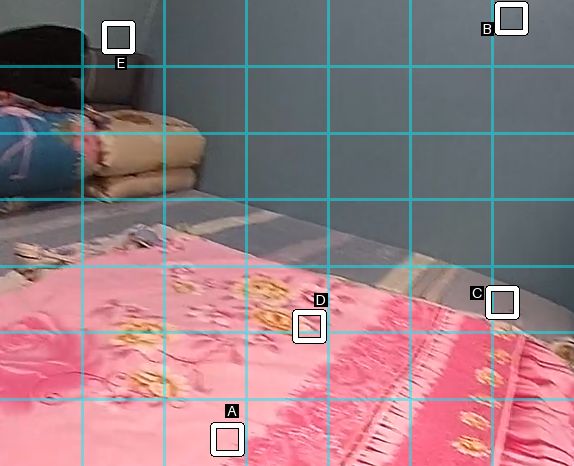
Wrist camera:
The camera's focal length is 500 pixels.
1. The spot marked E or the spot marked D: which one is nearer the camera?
spot marked D
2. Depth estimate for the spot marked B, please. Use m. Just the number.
1.63
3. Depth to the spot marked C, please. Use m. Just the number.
1.48
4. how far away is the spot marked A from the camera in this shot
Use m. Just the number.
0.61
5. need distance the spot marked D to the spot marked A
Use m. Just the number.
0.40
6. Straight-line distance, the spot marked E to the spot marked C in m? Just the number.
2.31
